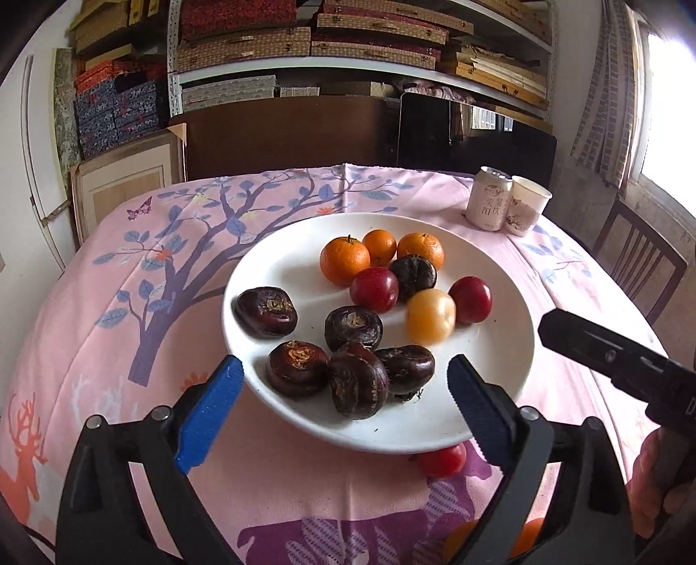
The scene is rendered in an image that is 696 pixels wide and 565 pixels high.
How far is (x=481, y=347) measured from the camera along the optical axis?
7.81 inches

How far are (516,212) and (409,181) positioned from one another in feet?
0.708

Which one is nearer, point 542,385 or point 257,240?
point 542,385

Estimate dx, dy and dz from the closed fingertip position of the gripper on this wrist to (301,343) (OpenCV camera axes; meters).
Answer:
(-0.028, 0.003, 0.042)

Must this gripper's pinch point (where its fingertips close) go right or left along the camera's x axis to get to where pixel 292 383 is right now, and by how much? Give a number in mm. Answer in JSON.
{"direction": "left", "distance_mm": 29}

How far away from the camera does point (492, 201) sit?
33.8cm

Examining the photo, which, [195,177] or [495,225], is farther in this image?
[195,177]

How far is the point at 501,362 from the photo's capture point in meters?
0.179

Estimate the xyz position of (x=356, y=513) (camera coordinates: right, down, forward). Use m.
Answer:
(0.007, 0.132, 0.113)

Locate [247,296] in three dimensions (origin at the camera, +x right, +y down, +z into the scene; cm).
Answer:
(-7.1, 0.8, 18.5)

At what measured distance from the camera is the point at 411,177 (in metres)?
0.501

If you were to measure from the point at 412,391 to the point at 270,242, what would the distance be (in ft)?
0.605

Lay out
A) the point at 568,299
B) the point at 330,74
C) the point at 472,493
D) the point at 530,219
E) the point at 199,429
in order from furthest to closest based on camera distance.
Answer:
the point at 330,74, the point at 530,219, the point at 568,299, the point at 472,493, the point at 199,429

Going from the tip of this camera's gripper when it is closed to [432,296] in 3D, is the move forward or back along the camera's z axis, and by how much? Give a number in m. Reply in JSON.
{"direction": "forward", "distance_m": 0.055}

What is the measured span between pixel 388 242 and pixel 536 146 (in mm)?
1386

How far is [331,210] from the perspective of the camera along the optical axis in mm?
371

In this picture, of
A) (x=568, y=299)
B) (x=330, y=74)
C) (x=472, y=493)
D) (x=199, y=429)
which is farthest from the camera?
(x=330, y=74)

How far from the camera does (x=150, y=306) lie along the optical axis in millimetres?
216

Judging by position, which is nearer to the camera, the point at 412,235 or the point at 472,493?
the point at 472,493

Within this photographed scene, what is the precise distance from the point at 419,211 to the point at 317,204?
0.513 feet

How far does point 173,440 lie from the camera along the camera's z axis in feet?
0.179

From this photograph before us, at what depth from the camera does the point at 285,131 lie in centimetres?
91.3

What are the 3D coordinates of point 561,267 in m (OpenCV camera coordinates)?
(0.322, -0.027, 0.300)

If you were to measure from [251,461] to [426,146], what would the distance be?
3.761 feet

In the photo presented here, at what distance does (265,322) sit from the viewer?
18.2 cm

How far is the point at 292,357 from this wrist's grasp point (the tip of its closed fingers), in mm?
40

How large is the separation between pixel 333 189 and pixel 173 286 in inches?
11.34
